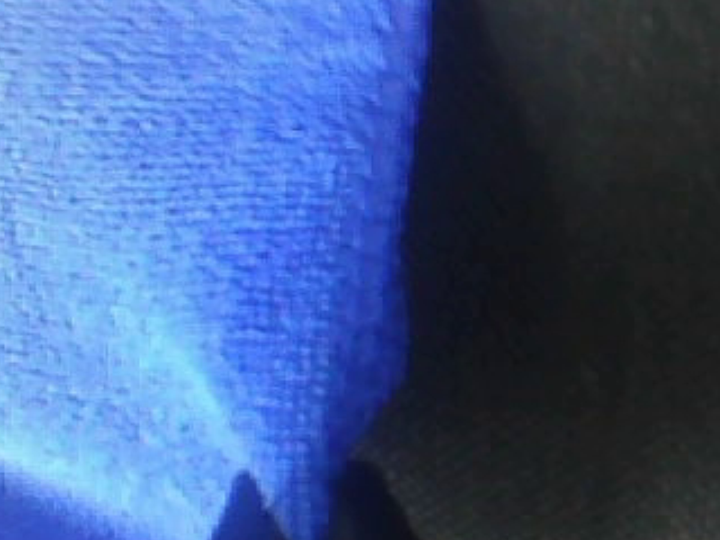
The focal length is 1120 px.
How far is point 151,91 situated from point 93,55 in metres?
0.010

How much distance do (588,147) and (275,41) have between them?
0.038 meters

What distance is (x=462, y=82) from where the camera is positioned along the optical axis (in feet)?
0.410

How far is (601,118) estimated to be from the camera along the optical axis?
0.120m

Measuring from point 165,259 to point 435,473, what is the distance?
0.046 m

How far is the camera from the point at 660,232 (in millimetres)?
122

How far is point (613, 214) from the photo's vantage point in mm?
124

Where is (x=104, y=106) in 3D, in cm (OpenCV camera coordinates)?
(-3.3, -2.1, 14.3)

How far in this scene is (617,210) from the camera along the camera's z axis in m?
0.123

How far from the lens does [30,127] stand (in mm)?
149

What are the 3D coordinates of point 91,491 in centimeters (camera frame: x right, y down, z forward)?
(-3.6, 2.9, 14.8)

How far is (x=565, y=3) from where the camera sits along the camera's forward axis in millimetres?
117

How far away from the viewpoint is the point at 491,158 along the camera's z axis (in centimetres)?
12.7

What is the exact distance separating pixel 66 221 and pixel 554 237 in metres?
0.064

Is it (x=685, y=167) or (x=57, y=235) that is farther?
(x=57, y=235)

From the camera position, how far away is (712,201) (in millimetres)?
118

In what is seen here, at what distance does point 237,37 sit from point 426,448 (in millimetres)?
58

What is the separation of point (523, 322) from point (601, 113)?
0.028m

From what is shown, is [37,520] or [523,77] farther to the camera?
[37,520]

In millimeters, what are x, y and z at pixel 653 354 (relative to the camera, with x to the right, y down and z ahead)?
(33, 9, 129)
